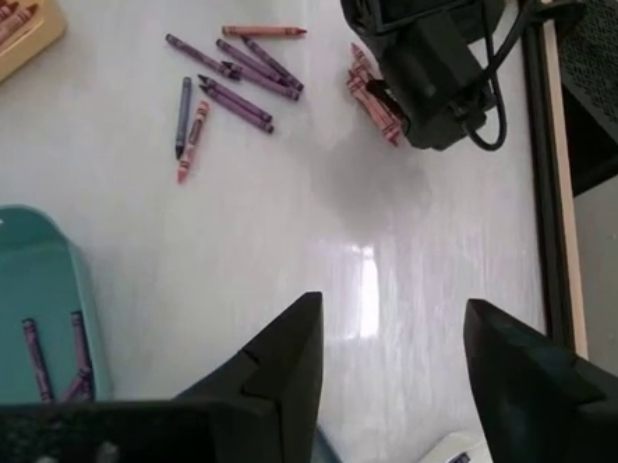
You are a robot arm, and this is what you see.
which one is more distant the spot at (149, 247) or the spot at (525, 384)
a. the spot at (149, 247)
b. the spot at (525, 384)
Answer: a
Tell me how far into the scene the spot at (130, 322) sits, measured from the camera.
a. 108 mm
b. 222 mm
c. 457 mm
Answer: c
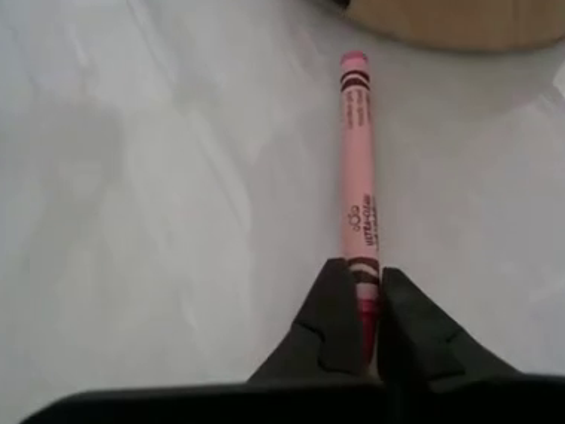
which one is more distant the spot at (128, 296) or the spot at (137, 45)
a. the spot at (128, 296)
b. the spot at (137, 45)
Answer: b
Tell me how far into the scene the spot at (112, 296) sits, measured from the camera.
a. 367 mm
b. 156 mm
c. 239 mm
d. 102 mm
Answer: d
